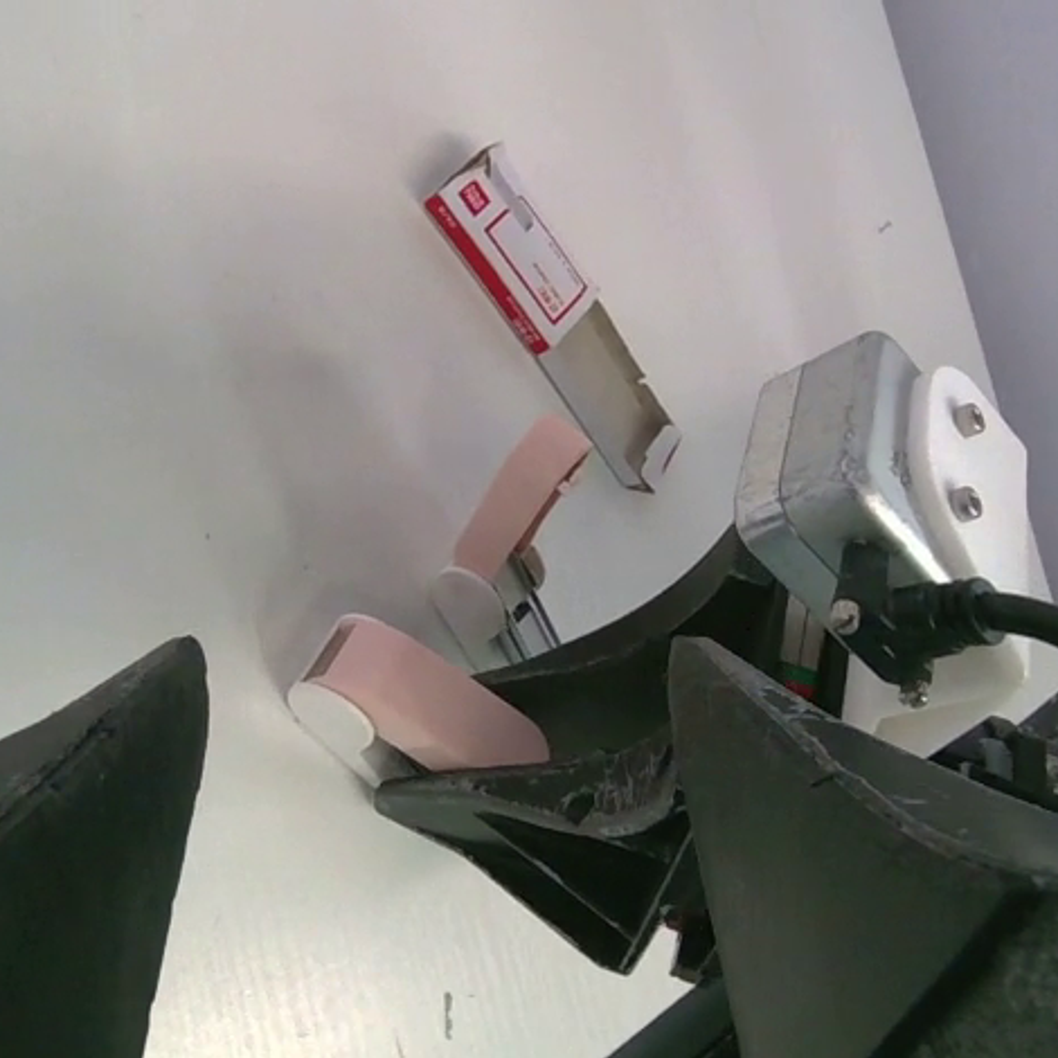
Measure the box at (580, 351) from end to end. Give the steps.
True span ≈ 13.8 cm
Edge pixels: (459, 172), (663, 474)
Span in pixels = √((663 - 459)² + (474 - 172)²) = 364 px
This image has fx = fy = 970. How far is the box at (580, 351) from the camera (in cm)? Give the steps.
Depth = focal length · true span / span in pixels = 970 · 13.8 / 364 = 36.8 cm
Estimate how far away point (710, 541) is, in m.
0.411
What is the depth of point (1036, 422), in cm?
71.4
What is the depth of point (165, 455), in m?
0.254
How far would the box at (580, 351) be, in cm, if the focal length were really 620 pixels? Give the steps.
Depth = focal length · true span / span in pixels = 620 · 13.8 / 364 = 23.5 cm
